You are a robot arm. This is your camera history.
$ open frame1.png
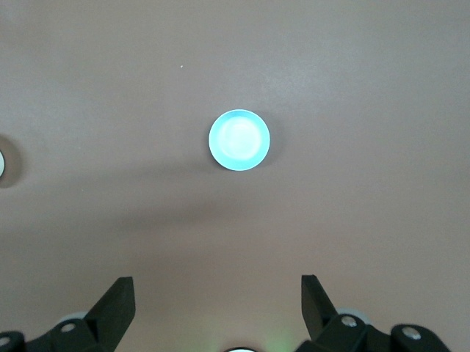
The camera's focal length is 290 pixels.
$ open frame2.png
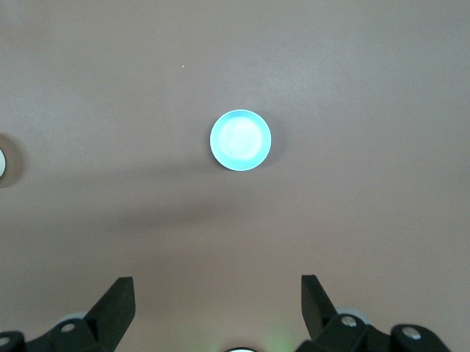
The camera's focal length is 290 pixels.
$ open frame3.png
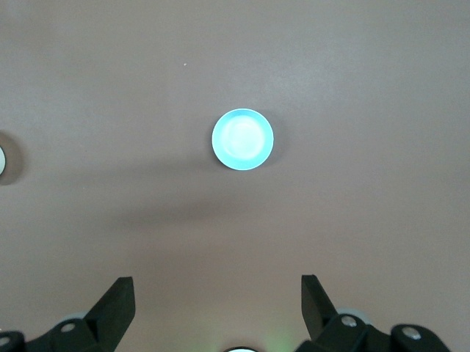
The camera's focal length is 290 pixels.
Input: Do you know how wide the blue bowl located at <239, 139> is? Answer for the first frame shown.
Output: about 0.124 m
